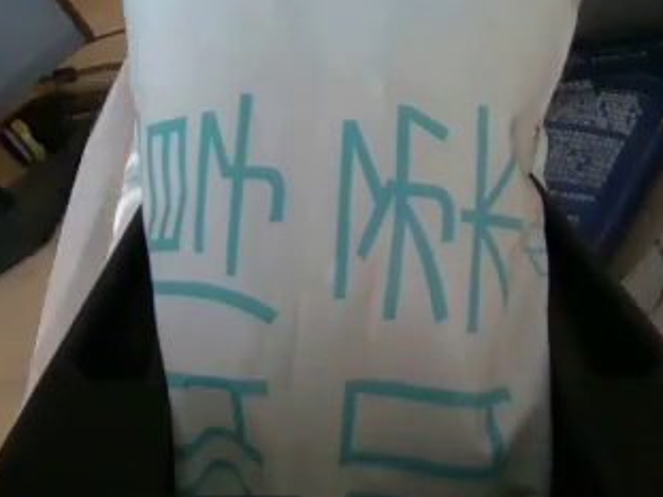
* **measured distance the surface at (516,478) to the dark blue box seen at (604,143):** 0.163 meters
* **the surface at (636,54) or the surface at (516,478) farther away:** The surface at (636,54)
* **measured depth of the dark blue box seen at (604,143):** 0.222 meters
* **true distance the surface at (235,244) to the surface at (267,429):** 0.021 meters
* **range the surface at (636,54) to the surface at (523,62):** 0.196 meters
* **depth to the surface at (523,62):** 0.081 meters
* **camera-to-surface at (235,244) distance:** 0.078 meters
